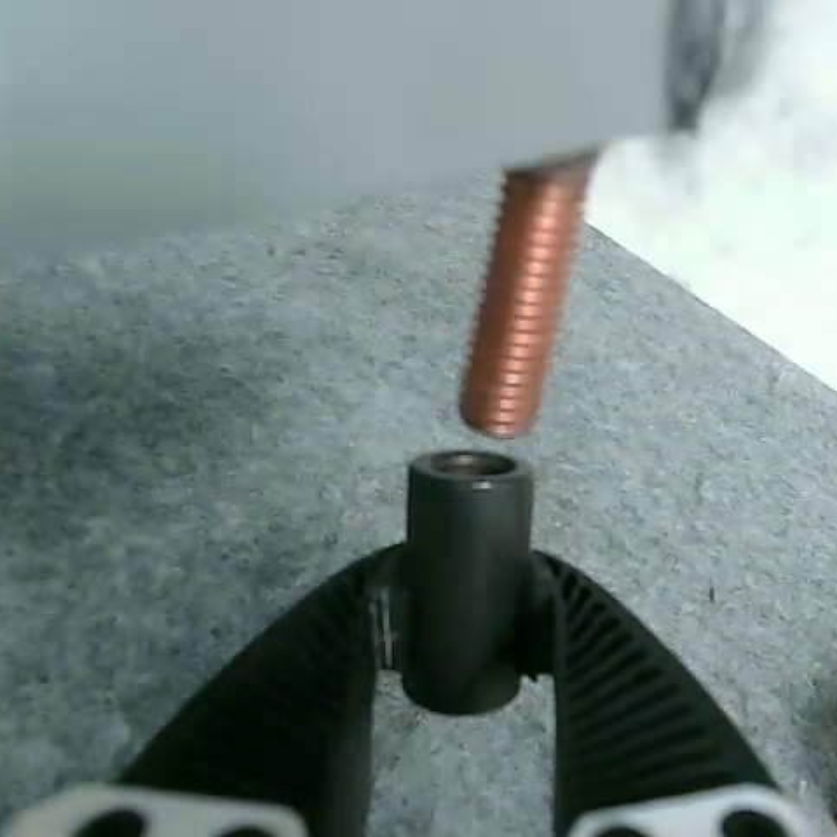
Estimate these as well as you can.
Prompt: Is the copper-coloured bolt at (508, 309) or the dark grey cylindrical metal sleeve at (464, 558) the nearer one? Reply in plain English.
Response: Between the copper-coloured bolt at (508, 309) and the dark grey cylindrical metal sleeve at (464, 558), the one closer to the camera is the copper-coloured bolt.

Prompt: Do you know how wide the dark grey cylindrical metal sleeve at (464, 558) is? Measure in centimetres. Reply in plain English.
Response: The width across the dark grey cylindrical metal sleeve at (464, 558) works out to 1.8 centimetres.

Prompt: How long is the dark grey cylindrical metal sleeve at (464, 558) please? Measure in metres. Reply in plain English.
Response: Measured along its longest side, the dark grey cylindrical metal sleeve at (464, 558) is about 0.037 metres.

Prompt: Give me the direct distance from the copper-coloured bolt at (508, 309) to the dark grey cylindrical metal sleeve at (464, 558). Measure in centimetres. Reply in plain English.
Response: The straight-line distance between the copper-coloured bolt at (508, 309) and the dark grey cylindrical metal sleeve at (464, 558) is 4.4 centimetres.

